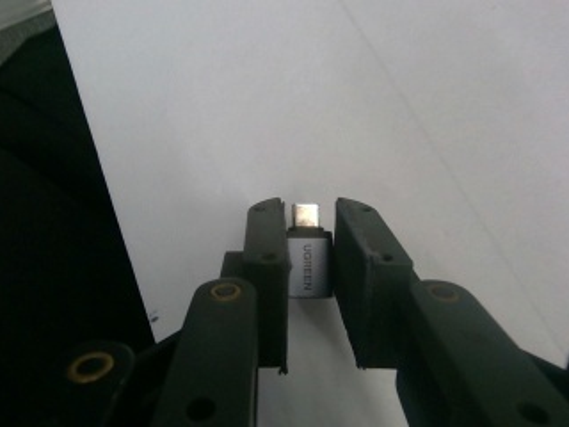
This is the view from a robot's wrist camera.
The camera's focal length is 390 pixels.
- Could you tell me how far apart the surface at (x=527, y=150) and the surface at (x=379, y=207) really are? Round it. Answer in a sentence.
- In the real scene, the surface at (x=527, y=150) and the surface at (x=379, y=207) are separated by 5 centimeters, point to point.
- Could you tell me how far apart the surface at (x=512, y=235) and the surface at (x=381, y=59) really are? Round it. Answer in a sentence.
- In the real scene, the surface at (x=512, y=235) and the surface at (x=381, y=59) are separated by 8 centimeters, point to point.
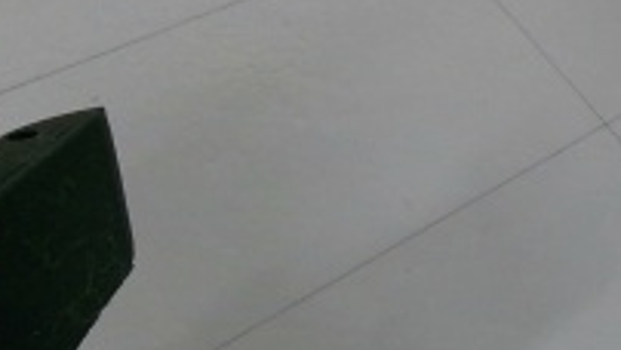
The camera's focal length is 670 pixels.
- Could you tell me how far apart the surface at (x=355, y=38) and the surface at (x=262, y=305) really are? Round it. Answer in a sentence.
- In the real scene, the surface at (x=355, y=38) and the surface at (x=262, y=305) are separated by 9 centimeters, point to point.
- Could you tell me how far apart the surface at (x=290, y=262) and the surface at (x=474, y=305) really are? Round it. Answer in a sentence.
- In the real scene, the surface at (x=290, y=262) and the surface at (x=474, y=305) are separated by 5 centimeters, point to point.
